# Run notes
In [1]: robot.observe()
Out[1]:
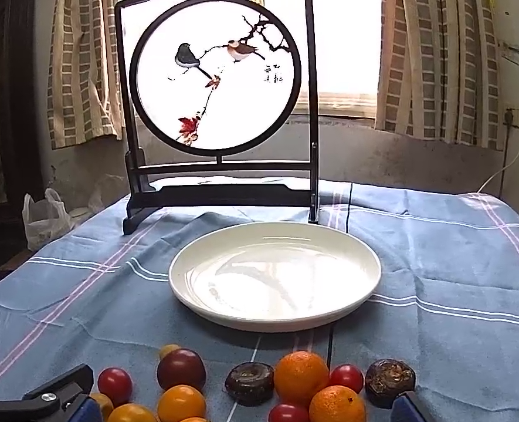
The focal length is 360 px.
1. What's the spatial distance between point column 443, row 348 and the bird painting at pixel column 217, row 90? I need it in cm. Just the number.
52.7
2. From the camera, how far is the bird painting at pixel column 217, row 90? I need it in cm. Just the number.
61.2
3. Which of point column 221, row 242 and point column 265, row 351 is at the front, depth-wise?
point column 265, row 351
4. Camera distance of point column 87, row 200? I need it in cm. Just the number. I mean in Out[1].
152.5
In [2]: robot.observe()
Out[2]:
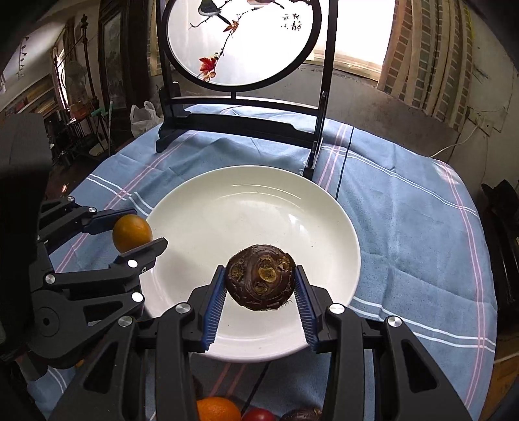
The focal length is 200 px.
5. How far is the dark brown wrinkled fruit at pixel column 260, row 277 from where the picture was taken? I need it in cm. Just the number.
10.6
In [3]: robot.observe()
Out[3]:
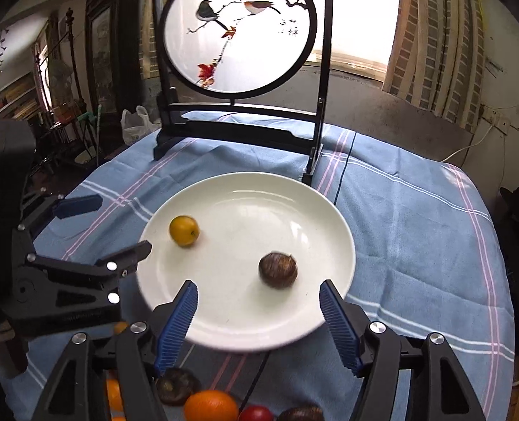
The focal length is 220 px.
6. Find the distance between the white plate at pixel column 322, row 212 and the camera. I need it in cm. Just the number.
28.8
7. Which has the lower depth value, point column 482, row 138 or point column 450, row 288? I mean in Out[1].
point column 450, row 288
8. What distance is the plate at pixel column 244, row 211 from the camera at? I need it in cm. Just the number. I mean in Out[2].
27.2
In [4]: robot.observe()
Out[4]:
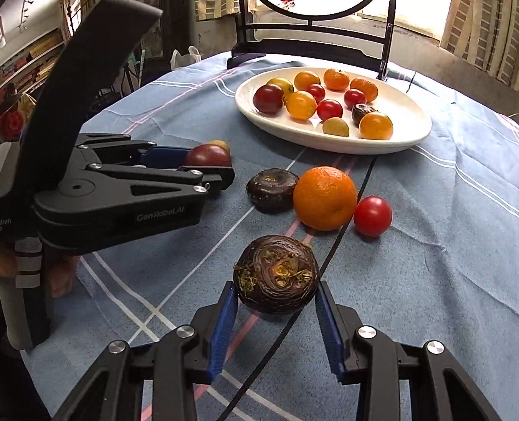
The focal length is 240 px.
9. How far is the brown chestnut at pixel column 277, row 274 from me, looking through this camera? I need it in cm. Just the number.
10.8
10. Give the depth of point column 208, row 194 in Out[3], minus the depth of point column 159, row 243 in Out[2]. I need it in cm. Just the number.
17.5
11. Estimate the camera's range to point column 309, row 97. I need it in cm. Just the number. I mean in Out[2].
85.5
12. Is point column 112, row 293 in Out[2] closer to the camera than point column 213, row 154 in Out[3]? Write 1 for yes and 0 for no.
1
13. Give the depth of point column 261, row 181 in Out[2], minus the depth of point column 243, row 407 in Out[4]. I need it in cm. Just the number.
19.6
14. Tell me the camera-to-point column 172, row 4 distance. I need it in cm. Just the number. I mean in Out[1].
57.6
